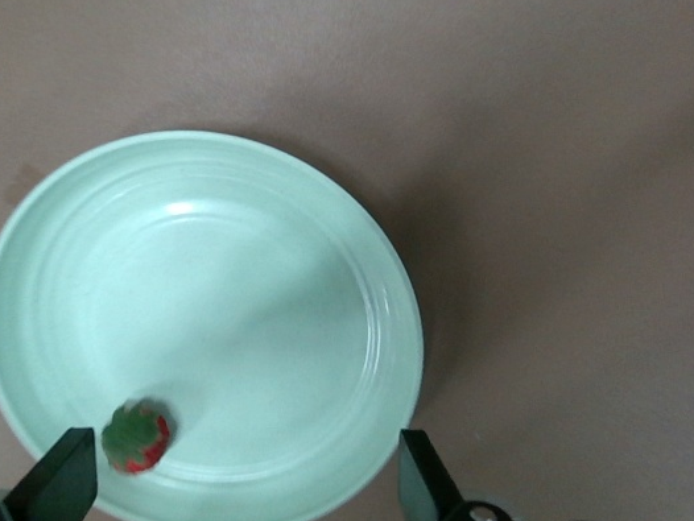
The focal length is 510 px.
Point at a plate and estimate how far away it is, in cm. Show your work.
Position in the image: (356, 307)
Edge pixels: (25, 199), (379, 470)
Size in the image = sqrt((379 - 25)**2 + (470 - 199)**2) = 446 px
Actual size ~ 20.0 cm
Distance from the camera = focal length * actual size / size in the image = 510 * 20.0 / 446 = 22.9 cm
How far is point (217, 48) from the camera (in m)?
0.21
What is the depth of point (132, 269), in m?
0.24
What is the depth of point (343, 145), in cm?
22.1
